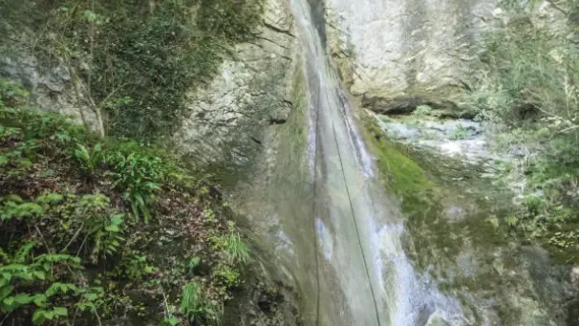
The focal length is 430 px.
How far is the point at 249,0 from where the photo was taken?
8.56m

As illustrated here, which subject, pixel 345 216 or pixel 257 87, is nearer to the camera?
pixel 345 216

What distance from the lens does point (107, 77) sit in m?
6.90

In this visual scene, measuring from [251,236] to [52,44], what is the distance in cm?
430

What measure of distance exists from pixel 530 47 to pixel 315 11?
485 cm

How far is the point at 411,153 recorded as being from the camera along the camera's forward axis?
26.7 feet

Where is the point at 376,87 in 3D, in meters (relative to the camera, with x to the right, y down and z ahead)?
(1.94, -1.67, 9.61)

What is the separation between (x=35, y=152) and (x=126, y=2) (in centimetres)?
381

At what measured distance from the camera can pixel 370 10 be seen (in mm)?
10016

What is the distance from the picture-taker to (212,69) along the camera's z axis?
764 cm

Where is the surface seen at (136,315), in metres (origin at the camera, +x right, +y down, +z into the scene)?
(-1.40, 1.39, 3.95)

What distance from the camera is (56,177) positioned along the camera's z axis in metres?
4.62

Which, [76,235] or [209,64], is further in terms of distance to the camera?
[209,64]

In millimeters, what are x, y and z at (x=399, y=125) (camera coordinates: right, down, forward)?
(2248, -759, 8820)

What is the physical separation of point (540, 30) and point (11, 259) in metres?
8.86

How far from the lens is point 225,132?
7.25 m

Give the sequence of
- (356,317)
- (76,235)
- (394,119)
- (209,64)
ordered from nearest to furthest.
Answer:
(76,235)
(356,317)
(209,64)
(394,119)

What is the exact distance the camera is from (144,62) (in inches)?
282

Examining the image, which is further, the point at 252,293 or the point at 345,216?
the point at 345,216

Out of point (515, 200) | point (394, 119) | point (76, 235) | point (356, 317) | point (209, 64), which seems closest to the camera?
point (76, 235)

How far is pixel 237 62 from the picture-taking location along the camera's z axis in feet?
26.0

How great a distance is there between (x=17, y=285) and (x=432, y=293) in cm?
471

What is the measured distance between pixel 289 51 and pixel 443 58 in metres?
3.39
